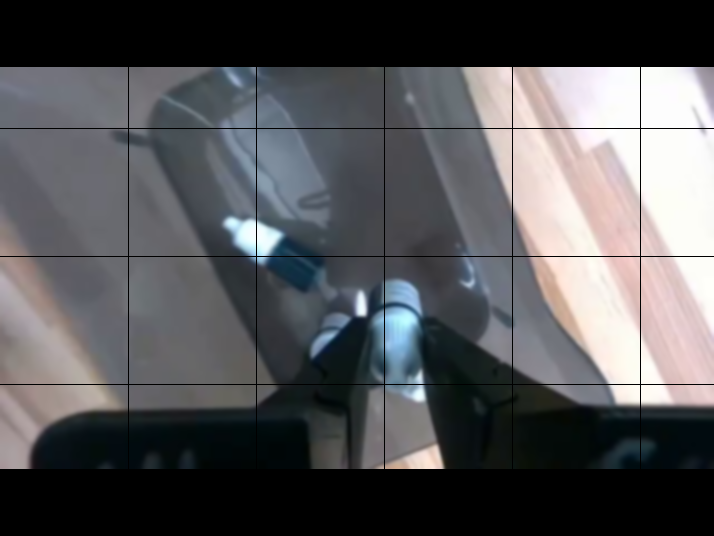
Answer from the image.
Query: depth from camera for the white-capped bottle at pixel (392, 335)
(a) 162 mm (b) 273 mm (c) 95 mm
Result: c
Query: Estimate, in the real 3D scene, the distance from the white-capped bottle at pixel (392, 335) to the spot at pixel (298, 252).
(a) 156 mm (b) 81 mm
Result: b
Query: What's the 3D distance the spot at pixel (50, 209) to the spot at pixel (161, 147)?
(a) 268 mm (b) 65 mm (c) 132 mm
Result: b
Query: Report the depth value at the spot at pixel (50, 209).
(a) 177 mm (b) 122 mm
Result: a
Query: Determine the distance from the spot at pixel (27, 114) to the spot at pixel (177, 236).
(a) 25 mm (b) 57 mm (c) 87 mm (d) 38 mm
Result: c
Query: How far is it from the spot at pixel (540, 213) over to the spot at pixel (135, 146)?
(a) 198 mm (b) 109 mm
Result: a
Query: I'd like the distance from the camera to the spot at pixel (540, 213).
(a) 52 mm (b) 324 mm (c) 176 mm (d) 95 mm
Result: c
